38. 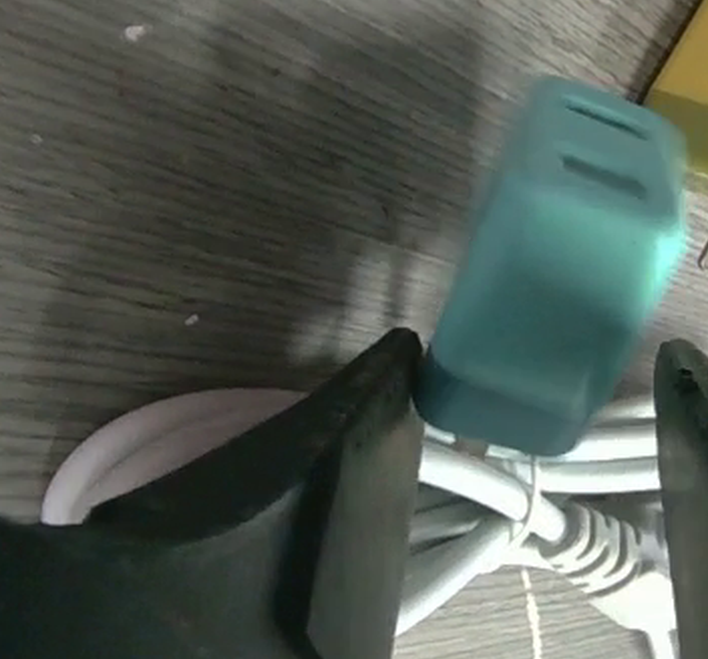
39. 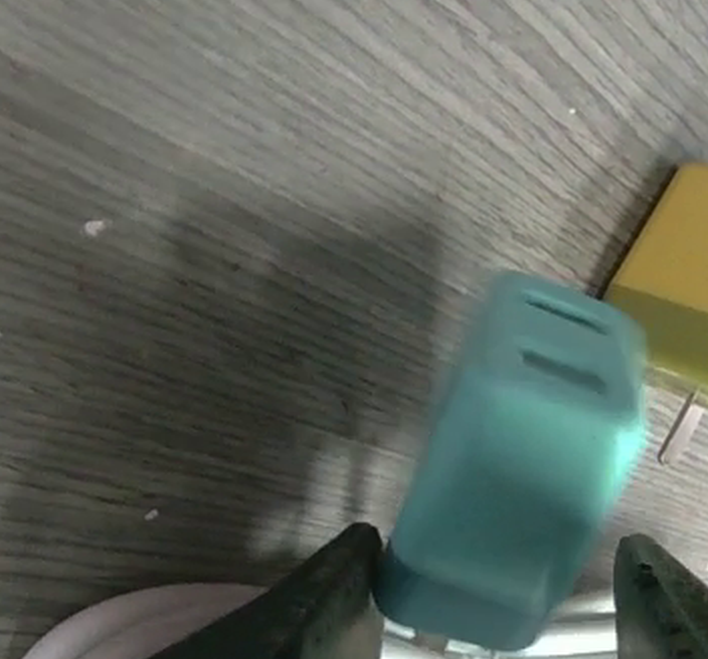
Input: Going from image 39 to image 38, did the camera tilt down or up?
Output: down
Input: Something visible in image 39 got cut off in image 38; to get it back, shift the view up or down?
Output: up
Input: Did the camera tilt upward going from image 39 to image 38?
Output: no
